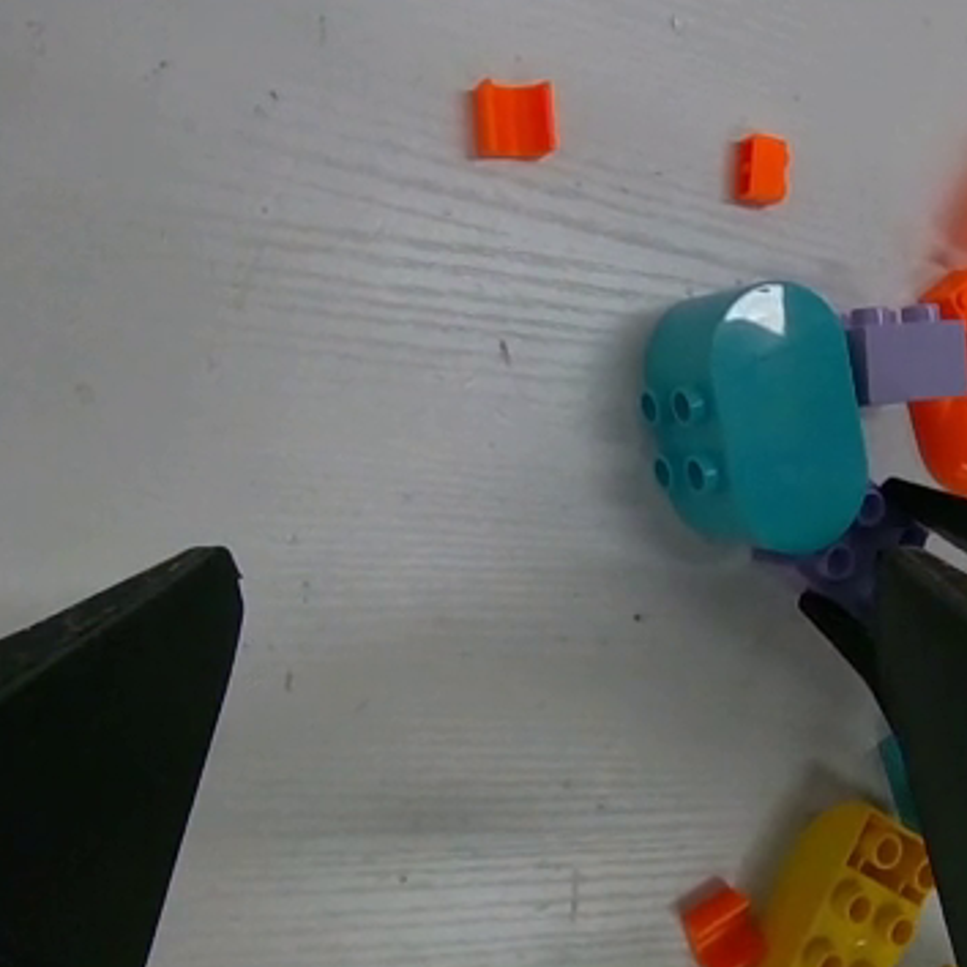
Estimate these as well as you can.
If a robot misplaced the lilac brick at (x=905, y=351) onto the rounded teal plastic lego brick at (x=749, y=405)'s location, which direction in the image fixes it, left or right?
right

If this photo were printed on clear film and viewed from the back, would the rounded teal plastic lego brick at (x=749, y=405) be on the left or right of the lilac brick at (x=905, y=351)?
right

